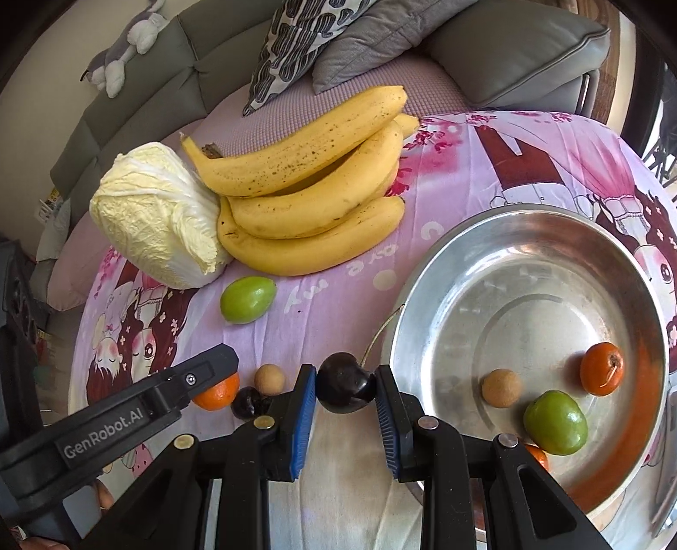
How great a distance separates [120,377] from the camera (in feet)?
0.904

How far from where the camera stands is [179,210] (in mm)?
178

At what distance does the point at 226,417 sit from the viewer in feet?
0.654

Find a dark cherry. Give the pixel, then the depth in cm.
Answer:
(345, 389), 10.4 cm

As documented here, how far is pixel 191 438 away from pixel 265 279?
0.176 metres

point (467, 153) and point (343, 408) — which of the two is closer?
point (343, 408)

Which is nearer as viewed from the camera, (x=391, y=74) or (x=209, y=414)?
(x=209, y=414)

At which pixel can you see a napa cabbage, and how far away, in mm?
[159,216], 171 mm

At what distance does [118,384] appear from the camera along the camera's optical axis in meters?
0.272

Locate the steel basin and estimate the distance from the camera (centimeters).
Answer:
(447, 273), 17.6 centimeters

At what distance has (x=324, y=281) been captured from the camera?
0.232 meters

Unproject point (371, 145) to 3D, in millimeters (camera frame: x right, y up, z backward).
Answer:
(26, 105, -197)

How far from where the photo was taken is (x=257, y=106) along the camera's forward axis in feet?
1.457

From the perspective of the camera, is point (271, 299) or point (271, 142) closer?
point (271, 299)

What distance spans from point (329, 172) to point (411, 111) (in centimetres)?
23.6

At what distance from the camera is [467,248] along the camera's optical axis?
0.174 meters

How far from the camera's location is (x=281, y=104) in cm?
42.8

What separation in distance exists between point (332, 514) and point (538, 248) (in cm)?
25.7

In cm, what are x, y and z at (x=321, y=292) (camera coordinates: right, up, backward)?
(-1.5, -1.5, -22.8)

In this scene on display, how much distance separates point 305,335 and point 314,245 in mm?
75
